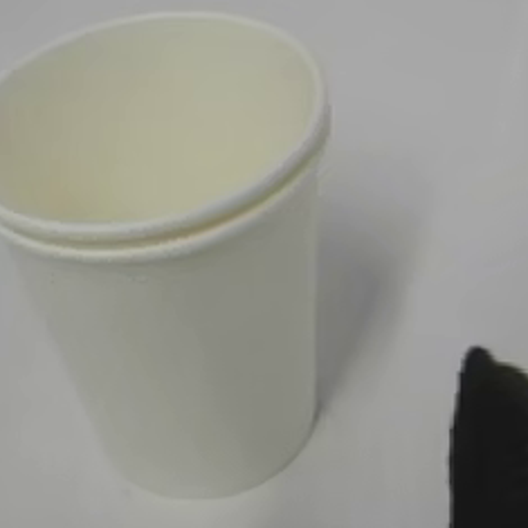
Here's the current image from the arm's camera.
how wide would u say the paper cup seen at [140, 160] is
5.8 cm
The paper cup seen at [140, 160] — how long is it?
10.2 cm
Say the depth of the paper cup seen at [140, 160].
25.2 cm
